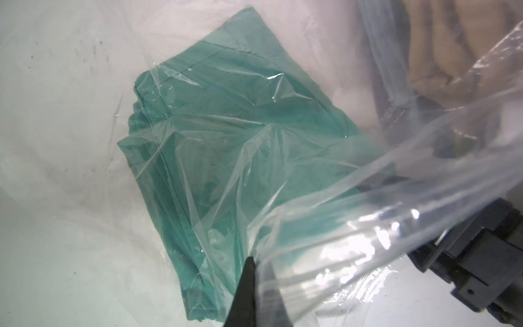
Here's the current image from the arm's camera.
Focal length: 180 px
1. What direction, left or right, puts the gripper in line with the cloth at (226, 96)?
left
2. How much more must the gripper move forward for its fingers to be level with the cloth at (226, 96)? Answer in cm. Leave out the unit.
19.8
3. The cloth at (226, 96) - up or down from the gripper axis in the wrist image?
up
